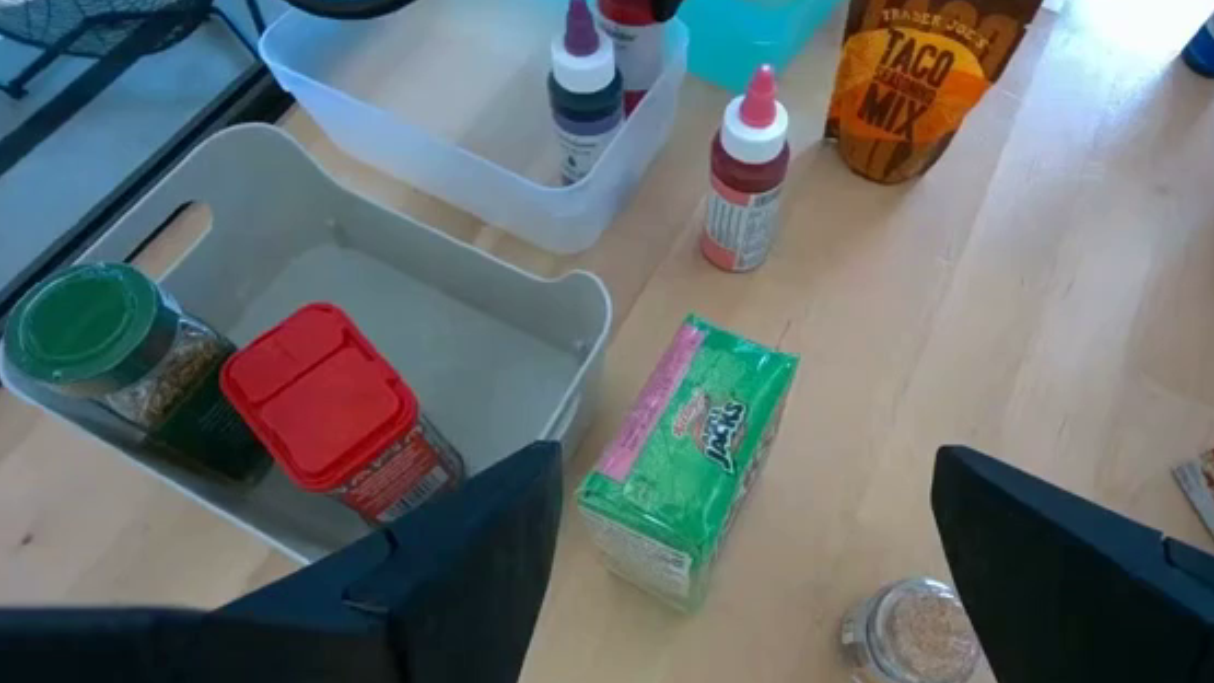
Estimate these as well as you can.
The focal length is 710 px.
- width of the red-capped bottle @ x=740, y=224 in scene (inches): 1.3
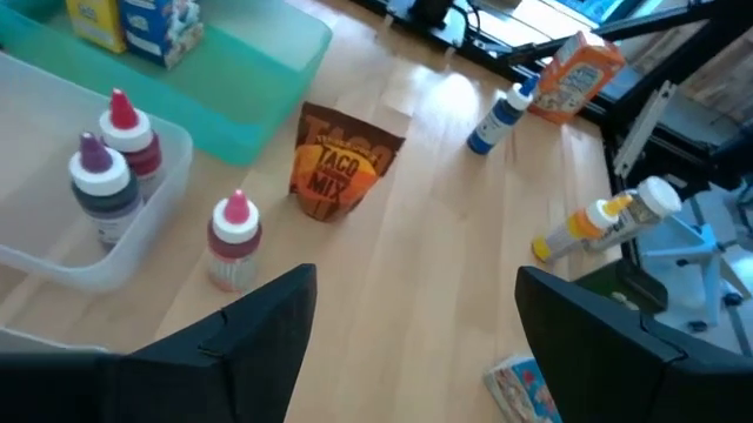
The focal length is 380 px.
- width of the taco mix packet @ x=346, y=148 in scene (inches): 2.8
